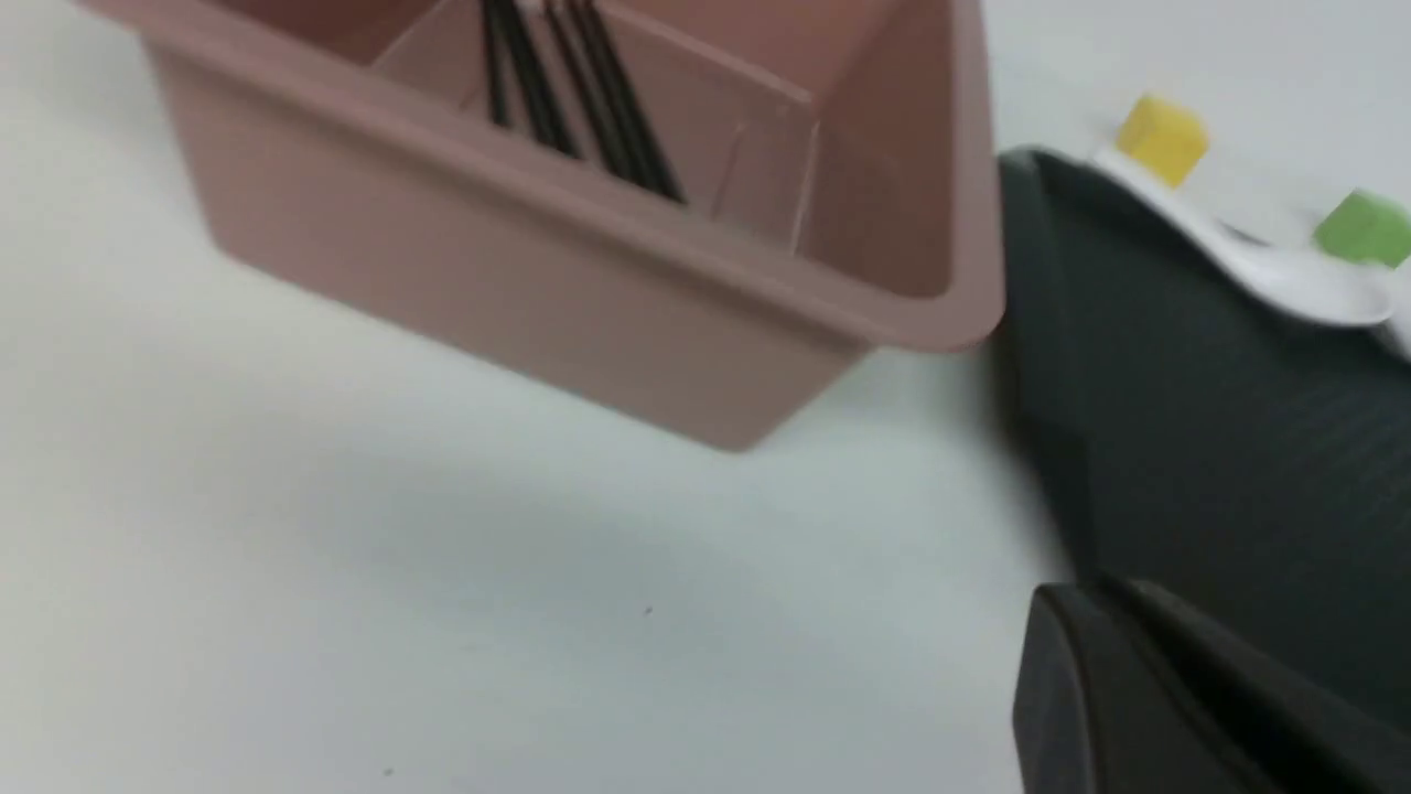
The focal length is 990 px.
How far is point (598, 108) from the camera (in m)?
0.398
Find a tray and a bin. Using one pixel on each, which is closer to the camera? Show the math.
Tray: at (1213, 441), depth ≈ 38.9 cm
Bin: at (551, 264), depth ≈ 22.8 cm
Comparison: 22.8 < 38.9
Answer: bin
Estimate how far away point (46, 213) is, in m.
0.263
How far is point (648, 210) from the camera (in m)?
0.211
